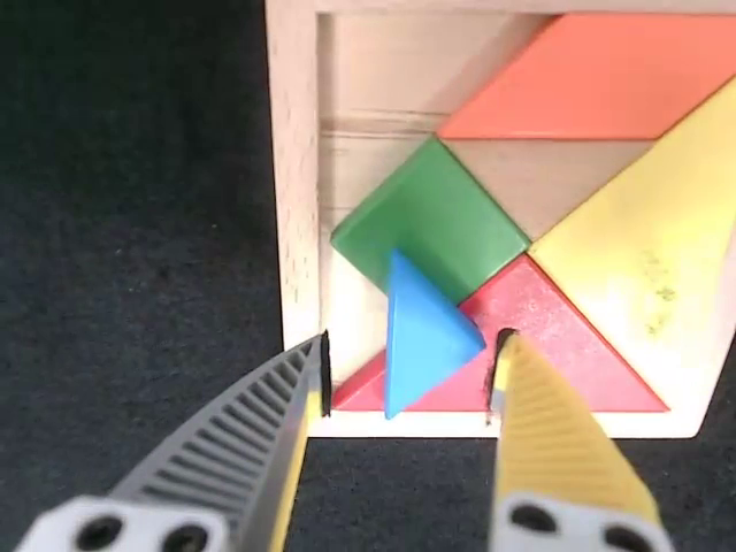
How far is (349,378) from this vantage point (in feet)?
0.483

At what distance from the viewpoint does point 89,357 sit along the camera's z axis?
5.74 inches

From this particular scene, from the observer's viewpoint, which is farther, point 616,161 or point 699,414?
point 699,414

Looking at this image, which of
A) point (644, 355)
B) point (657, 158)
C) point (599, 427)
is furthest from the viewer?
point (644, 355)

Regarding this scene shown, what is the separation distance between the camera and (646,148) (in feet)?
0.383

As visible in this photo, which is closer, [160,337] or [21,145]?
[21,145]

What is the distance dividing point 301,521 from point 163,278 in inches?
3.78

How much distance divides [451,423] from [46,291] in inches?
4.53

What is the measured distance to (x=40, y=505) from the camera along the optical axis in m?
0.172

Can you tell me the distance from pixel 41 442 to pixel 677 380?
18.6cm

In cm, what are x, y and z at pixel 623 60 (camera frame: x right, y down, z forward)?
(5.5, -4.3, 10.8)

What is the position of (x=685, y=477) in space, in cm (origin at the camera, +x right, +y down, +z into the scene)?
(10.4, 6.5, 16.4)

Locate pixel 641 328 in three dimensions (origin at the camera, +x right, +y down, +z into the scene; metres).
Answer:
(0.074, 0.015, 0.137)

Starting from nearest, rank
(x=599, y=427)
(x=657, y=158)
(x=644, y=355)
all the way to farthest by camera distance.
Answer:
(x=599, y=427) < (x=657, y=158) < (x=644, y=355)

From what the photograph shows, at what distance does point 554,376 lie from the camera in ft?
0.361

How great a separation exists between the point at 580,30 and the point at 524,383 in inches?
2.86

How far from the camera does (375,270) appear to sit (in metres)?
0.129

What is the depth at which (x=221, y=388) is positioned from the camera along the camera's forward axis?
152mm

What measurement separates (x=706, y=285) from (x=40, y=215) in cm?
16.6

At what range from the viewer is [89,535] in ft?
0.230

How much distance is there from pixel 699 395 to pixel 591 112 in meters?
0.089

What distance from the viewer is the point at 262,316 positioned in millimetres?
140

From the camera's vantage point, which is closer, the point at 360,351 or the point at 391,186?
the point at 391,186
